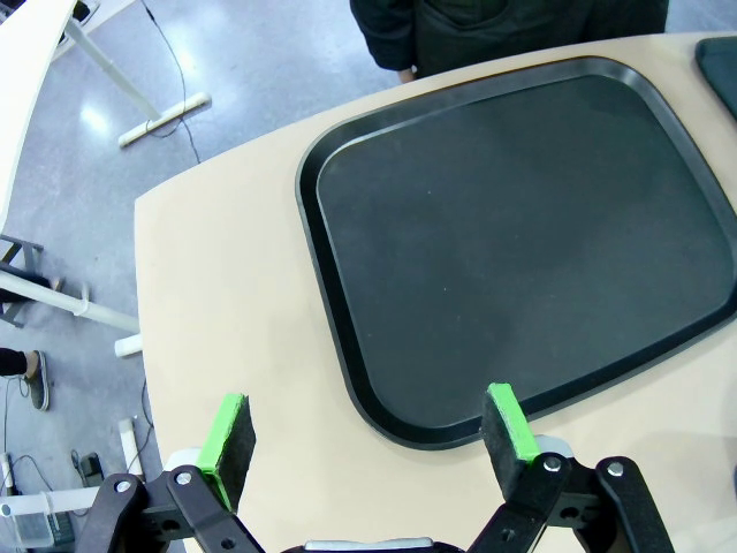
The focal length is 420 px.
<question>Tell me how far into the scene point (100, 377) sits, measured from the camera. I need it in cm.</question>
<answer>Roughly 134.4 cm from the viewpoint.</answer>
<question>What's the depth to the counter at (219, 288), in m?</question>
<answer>It's about 0.325 m away.</answer>
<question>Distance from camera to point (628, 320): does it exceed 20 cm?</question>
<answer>Yes.</answer>
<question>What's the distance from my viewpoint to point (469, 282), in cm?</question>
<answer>About 28.7 cm from the camera.</answer>
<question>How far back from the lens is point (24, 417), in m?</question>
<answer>Around 1.388 m.</answer>
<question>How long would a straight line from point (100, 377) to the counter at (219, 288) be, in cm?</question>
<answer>Around 140.7 cm, point to point.</answer>
